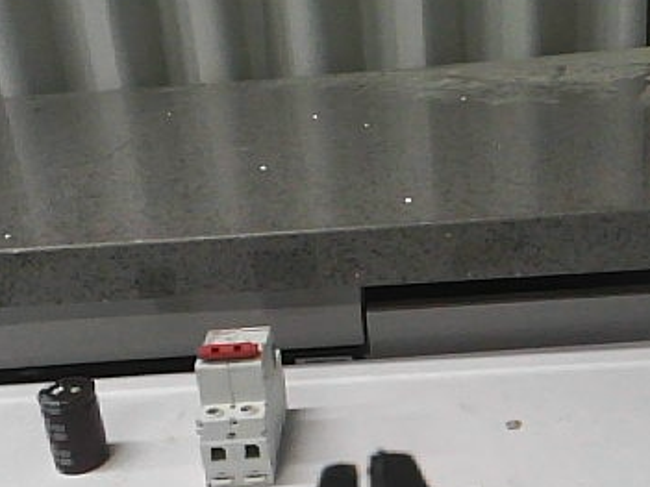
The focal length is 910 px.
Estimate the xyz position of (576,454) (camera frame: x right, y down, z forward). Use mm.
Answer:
(133, 112, 475)

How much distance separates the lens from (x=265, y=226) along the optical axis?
1.900 ft

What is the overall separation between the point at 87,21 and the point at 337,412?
769 mm

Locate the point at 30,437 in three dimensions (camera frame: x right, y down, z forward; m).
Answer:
(-0.176, 0.117, 0.553)

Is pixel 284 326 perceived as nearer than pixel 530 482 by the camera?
No

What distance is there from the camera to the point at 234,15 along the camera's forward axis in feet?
3.73

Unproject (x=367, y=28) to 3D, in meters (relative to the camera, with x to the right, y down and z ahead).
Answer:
(0.053, -0.265, 1.139)

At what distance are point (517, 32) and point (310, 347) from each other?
63.6cm

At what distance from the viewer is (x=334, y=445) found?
0.51 metres

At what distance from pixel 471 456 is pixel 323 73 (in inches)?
29.04

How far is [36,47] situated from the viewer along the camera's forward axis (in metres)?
1.17

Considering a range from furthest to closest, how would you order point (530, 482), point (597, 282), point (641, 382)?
point (597, 282)
point (641, 382)
point (530, 482)

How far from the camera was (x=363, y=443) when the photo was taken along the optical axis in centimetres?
50.6

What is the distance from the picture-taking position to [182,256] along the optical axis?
0.57 m

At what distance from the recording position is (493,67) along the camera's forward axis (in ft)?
3.54

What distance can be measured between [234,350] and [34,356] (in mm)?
203

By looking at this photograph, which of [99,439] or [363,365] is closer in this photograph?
[99,439]

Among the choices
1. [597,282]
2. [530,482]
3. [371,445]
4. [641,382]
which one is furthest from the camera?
[597,282]

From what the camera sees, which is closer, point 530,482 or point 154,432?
point 530,482

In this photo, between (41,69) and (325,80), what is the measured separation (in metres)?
0.37

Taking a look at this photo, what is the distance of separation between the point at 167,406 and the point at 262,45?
691mm

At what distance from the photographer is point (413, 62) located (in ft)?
3.68

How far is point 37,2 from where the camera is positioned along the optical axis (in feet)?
3.78
